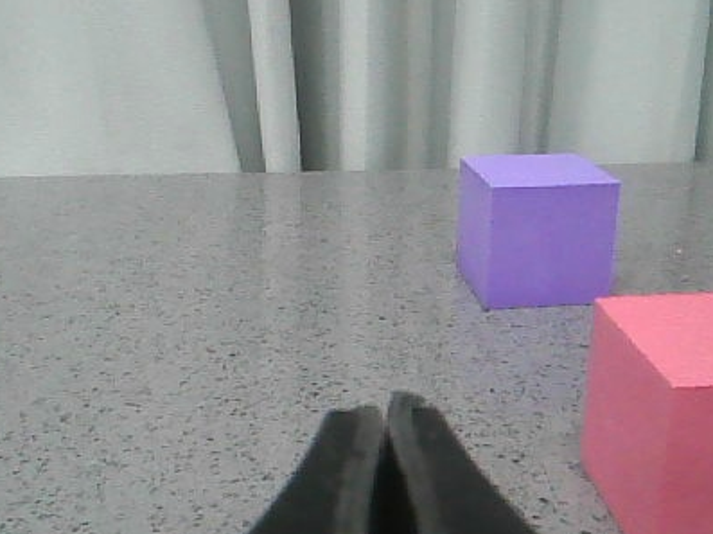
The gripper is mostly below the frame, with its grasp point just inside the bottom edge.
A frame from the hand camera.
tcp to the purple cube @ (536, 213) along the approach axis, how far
28.8 cm
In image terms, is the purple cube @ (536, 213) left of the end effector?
no
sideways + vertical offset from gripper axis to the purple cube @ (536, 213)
right by 7.6 cm, then down by 4.7 cm
